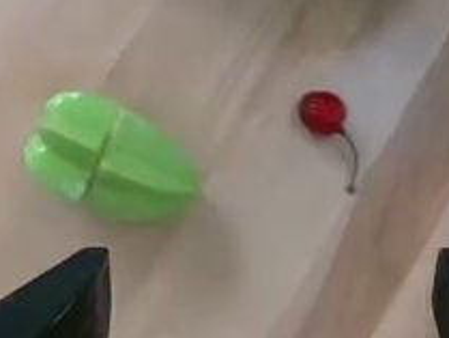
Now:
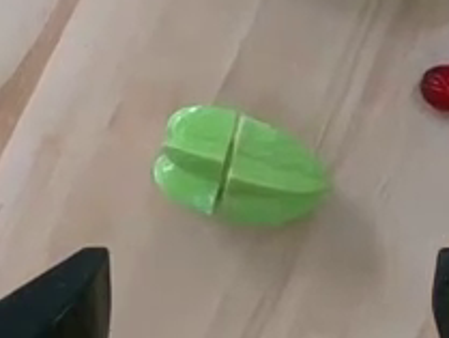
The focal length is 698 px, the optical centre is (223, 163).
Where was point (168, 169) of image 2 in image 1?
[40, 150]
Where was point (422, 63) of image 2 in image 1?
[302, 86]
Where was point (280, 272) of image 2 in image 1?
[139, 268]
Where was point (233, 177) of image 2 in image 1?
[105, 168]
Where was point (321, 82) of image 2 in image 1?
[205, 89]
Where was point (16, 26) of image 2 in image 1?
out of view
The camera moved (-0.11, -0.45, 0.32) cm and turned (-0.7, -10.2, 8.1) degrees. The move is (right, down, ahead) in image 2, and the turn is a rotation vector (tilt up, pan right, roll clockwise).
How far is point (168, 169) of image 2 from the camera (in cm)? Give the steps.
Same point in image 1: (40, 150)
Lens distortion: small
Without the rotation = (40, 150) rotated by (0.7, 10.2, -8.1) degrees = (167, 159)
Disparity in y = 159 - 169 = -10 px
Pixels from centre = 159 - 163 = -4 px
Depth = (focal length × move down - pixels from centre × move ahead) / disparity = (698 × (-0.45) - (-4) × 0.32) / (-10) = (-314.1 - (-1.28)) / (-10) = -312.82 / (-10) = 31.3 cm
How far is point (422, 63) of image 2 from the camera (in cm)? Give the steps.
Same point in image 1: (302, 86)
Lens distortion: small
Without the rotation = (302, 86) rotated by (0.7, 10.2, -8.1) degrees = (419, 55)
Disparity in y = 55 - 63 = -8 px, too small to triangulate
Estimated depth ≈ 34.0 cm
